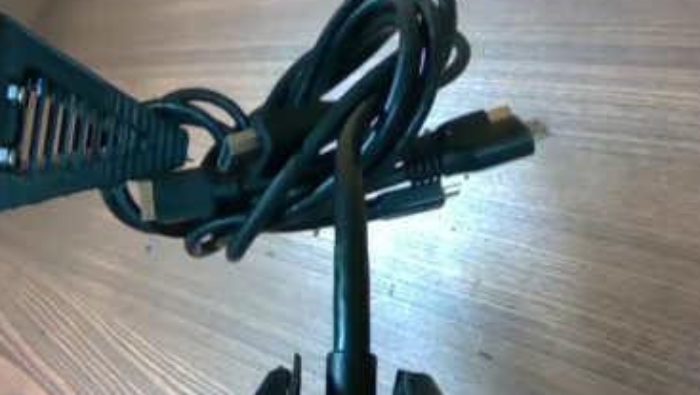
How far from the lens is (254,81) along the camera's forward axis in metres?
0.531

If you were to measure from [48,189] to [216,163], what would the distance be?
5.6cm

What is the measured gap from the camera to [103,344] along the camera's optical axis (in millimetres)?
552

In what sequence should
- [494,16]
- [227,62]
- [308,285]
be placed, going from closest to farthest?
[494,16], [308,285], [227,62]

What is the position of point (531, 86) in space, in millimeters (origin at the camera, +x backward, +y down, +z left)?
(-377, -68, -112)

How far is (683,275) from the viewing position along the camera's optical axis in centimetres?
30.2

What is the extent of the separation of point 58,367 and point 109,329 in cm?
7.8

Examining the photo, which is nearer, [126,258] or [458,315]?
[458,315]

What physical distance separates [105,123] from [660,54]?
0.289m

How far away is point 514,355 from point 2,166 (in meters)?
0.264

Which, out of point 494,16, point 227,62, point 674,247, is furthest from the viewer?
point 227,62

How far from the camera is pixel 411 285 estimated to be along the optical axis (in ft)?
1.275

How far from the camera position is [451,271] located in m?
0.375

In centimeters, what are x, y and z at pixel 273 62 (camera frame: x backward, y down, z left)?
(-52.5, -11.6, 6.5)

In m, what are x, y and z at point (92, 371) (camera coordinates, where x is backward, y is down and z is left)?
(-0.550, 0.153, 0.227)

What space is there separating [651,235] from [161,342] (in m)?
0.377

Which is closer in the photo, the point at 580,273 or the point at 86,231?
the point at 580,273

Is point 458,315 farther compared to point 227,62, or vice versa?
point 227,62

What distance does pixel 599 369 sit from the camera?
313 millimetres

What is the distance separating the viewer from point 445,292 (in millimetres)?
374

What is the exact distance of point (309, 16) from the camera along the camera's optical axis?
20.23 inches

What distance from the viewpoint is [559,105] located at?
0.363 m

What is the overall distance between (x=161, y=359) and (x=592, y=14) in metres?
0.406
